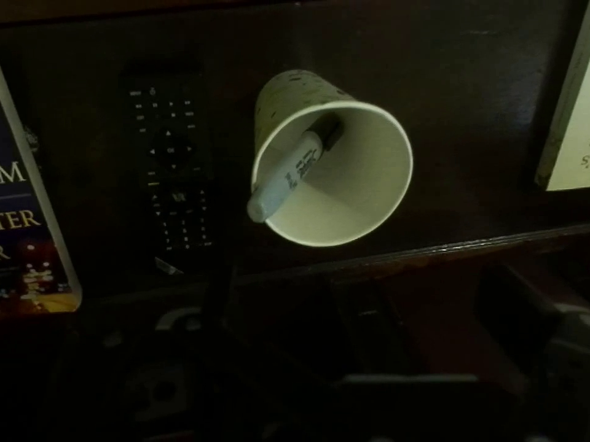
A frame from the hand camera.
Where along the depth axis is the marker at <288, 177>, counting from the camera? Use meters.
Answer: around 0.248 meters
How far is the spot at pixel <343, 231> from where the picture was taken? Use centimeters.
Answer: around 27.6 centimeters
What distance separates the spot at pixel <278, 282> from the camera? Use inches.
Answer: around 16.3 inches
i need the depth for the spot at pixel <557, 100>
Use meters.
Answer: around 0.373 meters
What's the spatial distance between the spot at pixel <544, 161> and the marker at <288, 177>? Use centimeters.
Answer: around 26.7 centimeters
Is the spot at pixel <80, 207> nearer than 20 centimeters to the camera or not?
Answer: nope
